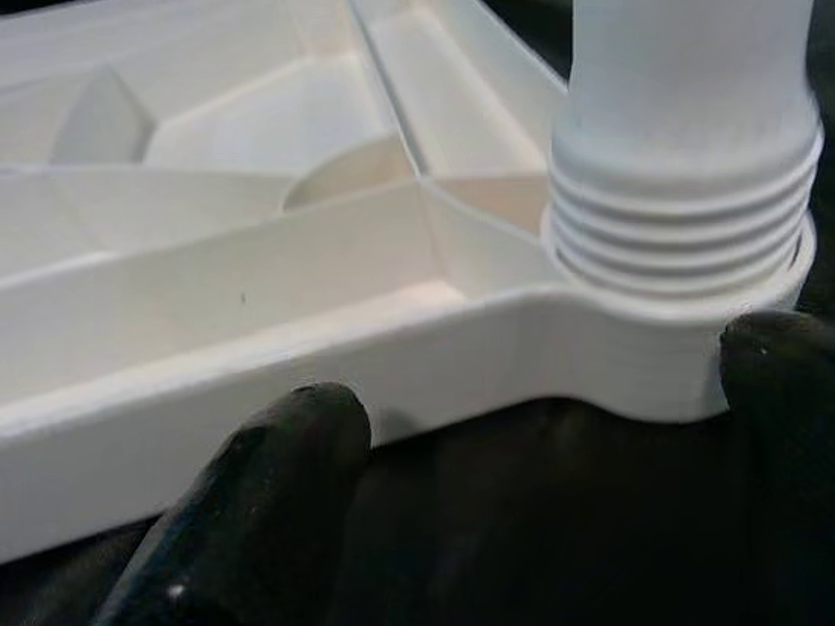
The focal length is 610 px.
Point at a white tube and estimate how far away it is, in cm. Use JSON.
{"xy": [688, 134], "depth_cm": 9.7}
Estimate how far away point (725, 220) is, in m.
0.10
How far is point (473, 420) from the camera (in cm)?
14.5
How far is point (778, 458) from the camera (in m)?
0.09
